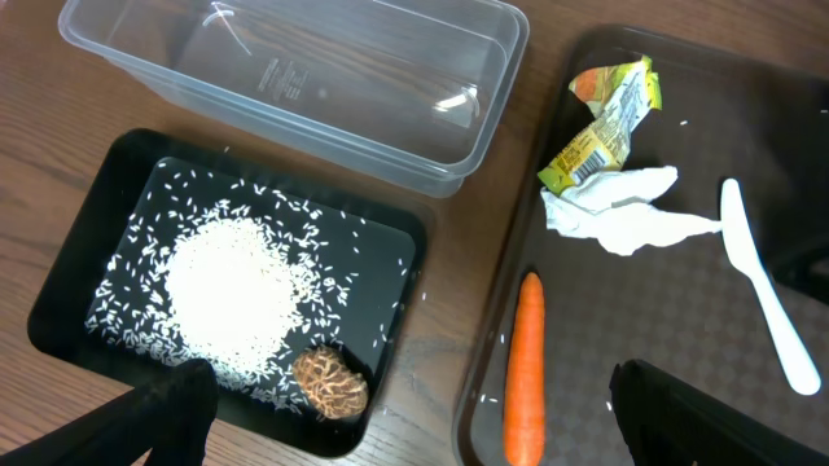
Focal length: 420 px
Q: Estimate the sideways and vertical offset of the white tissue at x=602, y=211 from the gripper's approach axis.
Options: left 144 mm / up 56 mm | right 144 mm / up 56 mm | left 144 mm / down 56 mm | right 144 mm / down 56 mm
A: right 144 mm / down 56 mm
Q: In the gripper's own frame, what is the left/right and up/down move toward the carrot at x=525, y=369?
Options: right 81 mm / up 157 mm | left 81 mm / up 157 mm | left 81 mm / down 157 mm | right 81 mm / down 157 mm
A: right 81 mm / down 157 mm
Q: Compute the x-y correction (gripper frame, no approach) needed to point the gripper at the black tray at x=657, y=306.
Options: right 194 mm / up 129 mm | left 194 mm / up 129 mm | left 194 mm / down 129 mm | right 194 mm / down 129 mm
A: right 194 mm / down 129 mm
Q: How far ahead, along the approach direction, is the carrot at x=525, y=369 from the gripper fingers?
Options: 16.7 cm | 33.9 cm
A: 16.7 cm
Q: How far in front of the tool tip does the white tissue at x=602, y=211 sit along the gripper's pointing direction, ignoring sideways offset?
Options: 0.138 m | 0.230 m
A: 0.230 m
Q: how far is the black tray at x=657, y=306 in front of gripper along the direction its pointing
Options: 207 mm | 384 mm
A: 207 mm
